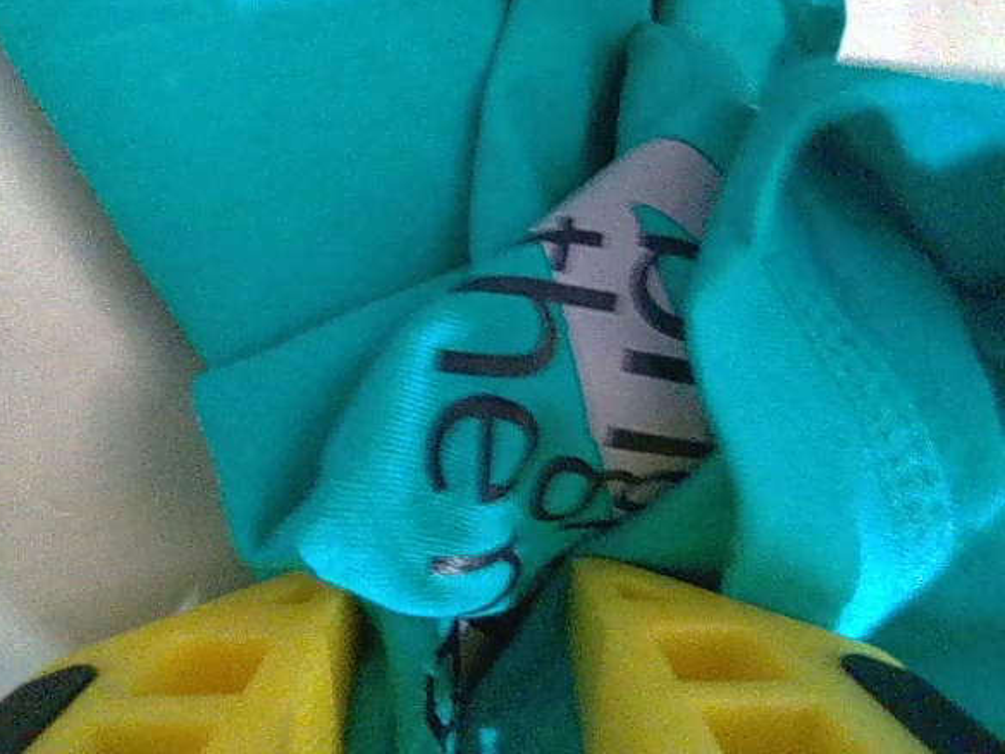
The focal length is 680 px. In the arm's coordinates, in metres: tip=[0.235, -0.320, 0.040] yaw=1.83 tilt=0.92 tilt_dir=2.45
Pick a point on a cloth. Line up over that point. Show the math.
Cloth: at (348, 150)
Spot straight below the gripper: (466, 591)
Offset right in the image ≈ -0.011 m
Offset up in the image ≈ 0.062 m
Image right, in the arm's axes = (cos(yaw), sin(yaw)) = (cos(1.83), sin(1.83)) = (-0.256, 0.967)
Image up, in the arm's axes = (-sin(yaw), cos(yaw)) = (-0.967, -0.256)
Move = offset right · image right + offset up · image up = -0.011 · (-0.256, 0.967) + 0.062 · (-0.967, -0.256) = (-0.057, -0.027) m
Target = tip + move = (0.235, -0.320) + (-0.057, -0.027) = (0.178, -0.347) m
Distance to move = √((-0.057)² + (-0.027)²) = 0.063 m
Lined up to begin with (within 0.02 m)? 0.063 ≥ 0.02, so no
